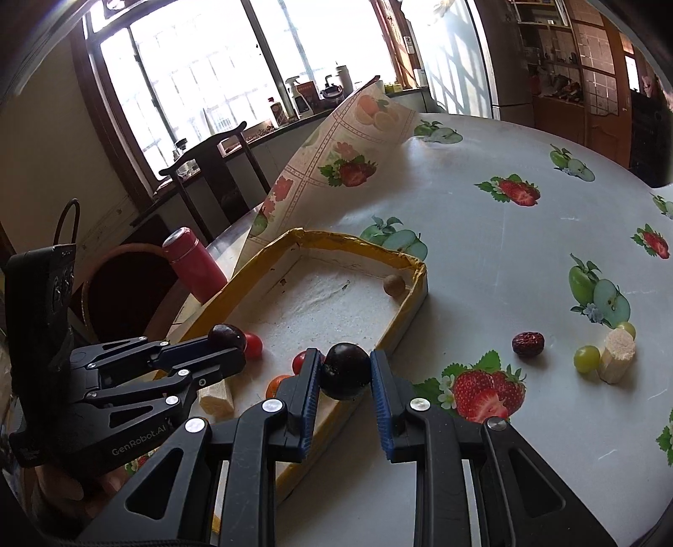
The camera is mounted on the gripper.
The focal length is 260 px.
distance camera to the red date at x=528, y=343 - 167mm.
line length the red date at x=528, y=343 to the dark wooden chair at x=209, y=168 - 1255mm.
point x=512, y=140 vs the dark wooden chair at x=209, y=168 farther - The dark wooden chair at x=209, y=168.
